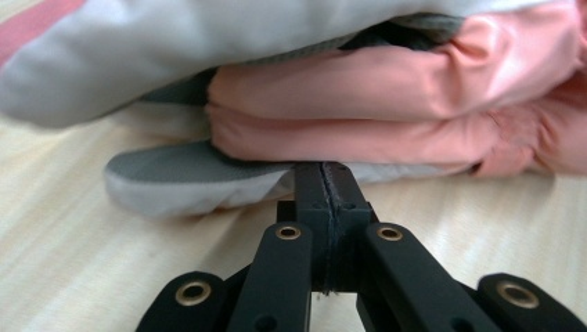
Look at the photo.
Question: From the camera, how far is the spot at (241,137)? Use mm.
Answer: 93 mm.

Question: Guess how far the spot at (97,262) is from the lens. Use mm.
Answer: 108 mm.

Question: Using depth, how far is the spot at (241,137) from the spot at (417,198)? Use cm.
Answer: 8.7 cm.

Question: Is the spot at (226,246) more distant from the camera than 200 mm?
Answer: Nope.

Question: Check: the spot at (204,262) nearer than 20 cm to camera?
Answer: Yep.

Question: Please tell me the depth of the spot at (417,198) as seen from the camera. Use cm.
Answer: 13.5 cm.

